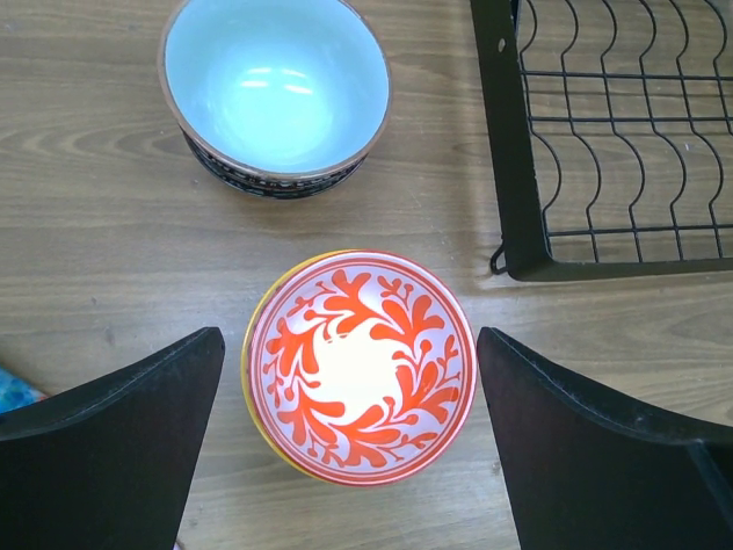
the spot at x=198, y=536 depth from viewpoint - 26.9 centimeters
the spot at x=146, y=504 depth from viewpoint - 10.0 centimeters
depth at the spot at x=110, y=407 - 8.6 centimeters
